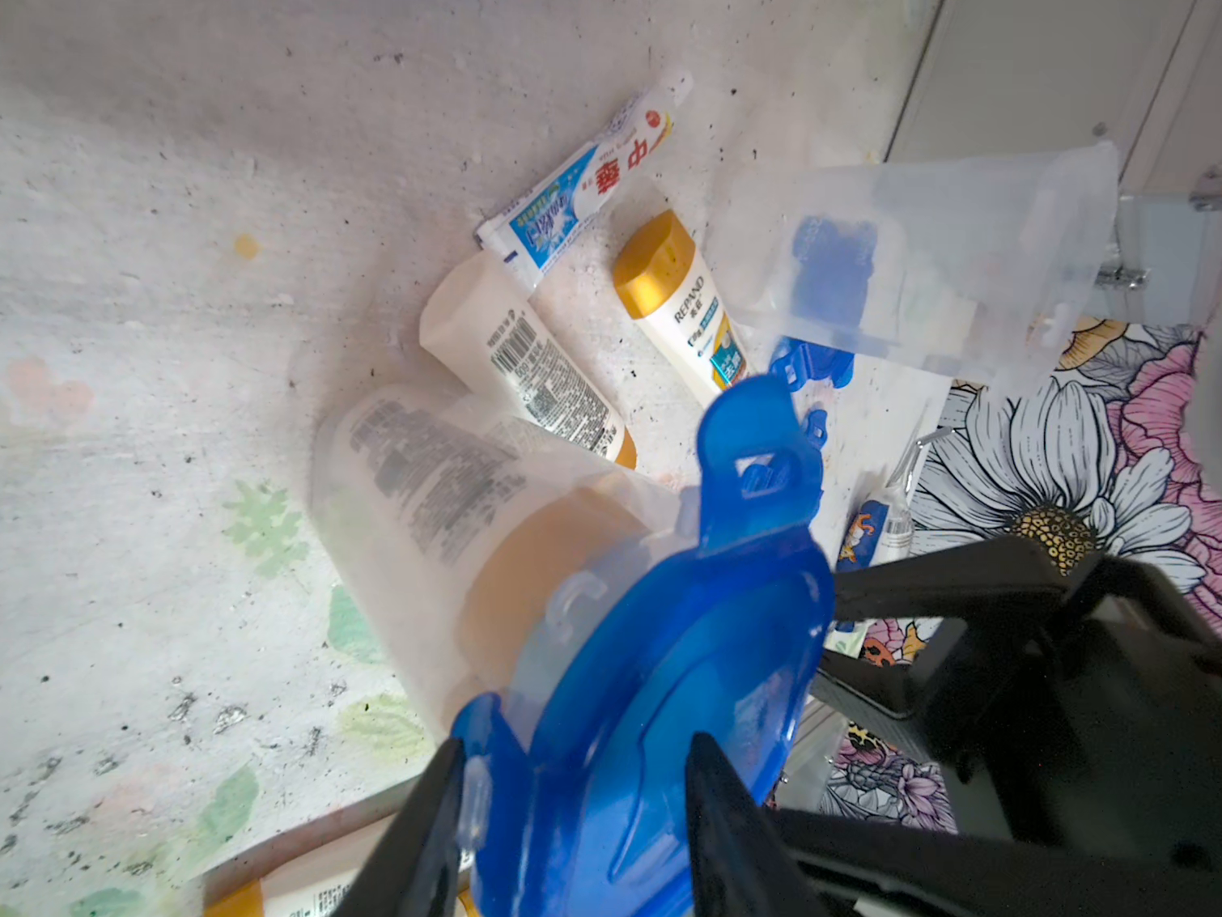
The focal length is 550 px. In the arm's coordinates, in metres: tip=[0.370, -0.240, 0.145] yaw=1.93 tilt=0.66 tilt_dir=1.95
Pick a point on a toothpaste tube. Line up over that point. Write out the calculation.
Toothpaste tube: at (531, 231)
Spot straight below the gripper: (582, 769)
Error right in the picture ≈ 0.074 m (as if seen from straight overhead; perspective puts the point's pixel left of the landing spot)
Error up in the picture ≈ 0.070 m
Picture right, in the arm's axes = (cos(yaw), sin(yaw)) = (cos(1.93), sin(1.93)) = (-0.352, 0.936)
Picture up, in the arm's axes = (-sin(yaw), cos(yaw)) = (-0.936, -0.352)
Move = error right × picture right + error up × picture up = 0.074 × (-0.352, 0.936) + 0.070 × (-0.936, -0.352) = (-0.092, 0.045) m
Target = tip + move = (0.370, -0.240) + (-0.092, 0.045) = (0.278, -0.195) m
Distance to move = √((-0.092)² + 0.045²) = 0.102 m
Lined up to begin with (within 0.02 m)? 0.102 ≥ 0.02, so no
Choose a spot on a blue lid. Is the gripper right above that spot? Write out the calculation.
Blue lid: at (698, 653)
Spot straight below the gripper: (582, 769)
Error right in the picture ≈ 0.017 m
Error up in the picture ≈ 0.022 m
Picture right, in the arm's axes = (cos(yaw), sin(yaw)) = (cos(1.93), sin(1.93)) = (-0.352, 0.936)
Picture up, in the arm's axes = (-sin(yaw), cos(yaw)) = (-0.936, -0.352)
Move = error right × picture right + error up × picture up = 0.017 × (-0.352, 0.936) + 0.022 × (-0.936, -0.352) = (-0.027, 0.008) m
Target = tip + move = (0.370, -0.240) + (-0.027, 0.008) = (0.343, -0.232) m
Distance to move = √((-0.027)² + 0.008²) = 0.028 m
Lined up (within 0.02 m)? 0.028 ≥ 0.02, so no
